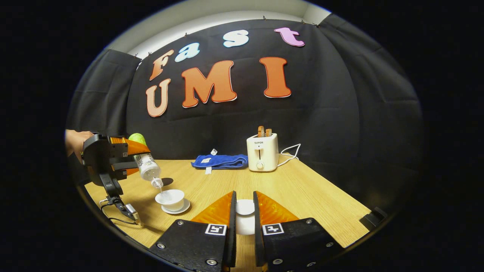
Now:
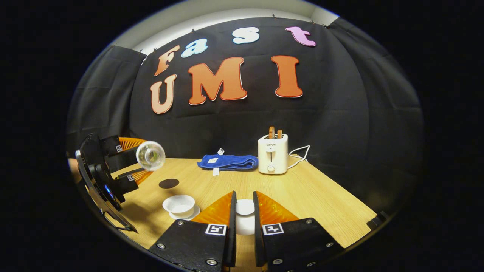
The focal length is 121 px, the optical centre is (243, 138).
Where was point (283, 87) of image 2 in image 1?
[271, 87]
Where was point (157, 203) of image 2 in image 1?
[151, 198]
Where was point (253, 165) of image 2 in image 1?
[243, 163]
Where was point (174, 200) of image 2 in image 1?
[165, 194]
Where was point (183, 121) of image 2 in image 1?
[177, 123]
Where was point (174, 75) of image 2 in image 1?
[168, 79]
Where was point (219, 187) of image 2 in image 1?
[210, 184]
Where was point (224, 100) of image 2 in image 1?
[215, 102]
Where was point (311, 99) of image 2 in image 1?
[299, 98]
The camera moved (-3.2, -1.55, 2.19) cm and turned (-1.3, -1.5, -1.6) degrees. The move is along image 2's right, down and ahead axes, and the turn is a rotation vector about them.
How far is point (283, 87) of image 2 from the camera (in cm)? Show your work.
Same point in image 1: (271, 87)
Lens distortion: too large to triangulate
Depth by eye ≈ 57.2 cm
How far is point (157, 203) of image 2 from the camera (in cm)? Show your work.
Same point in image 1: (151, 198)
Lens distortion: too large to triangulate
Depth by eye ≈ 26.1 cm
